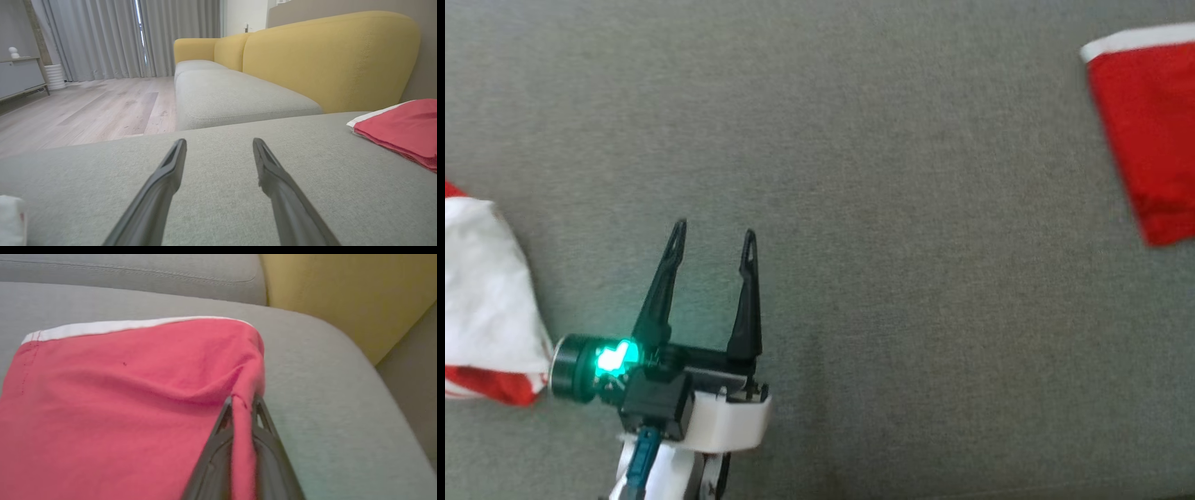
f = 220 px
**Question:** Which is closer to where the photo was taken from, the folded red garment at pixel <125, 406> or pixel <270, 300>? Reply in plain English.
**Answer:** The folded red garment at pixel <125, 406> is closest.

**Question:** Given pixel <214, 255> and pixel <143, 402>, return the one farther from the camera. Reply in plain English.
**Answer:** Pixel <214, 255>, I'd say.

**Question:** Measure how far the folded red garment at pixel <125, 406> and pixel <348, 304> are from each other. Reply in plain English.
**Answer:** Roughly 0.405m.

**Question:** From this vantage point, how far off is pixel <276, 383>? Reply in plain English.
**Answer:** About 0.213m.

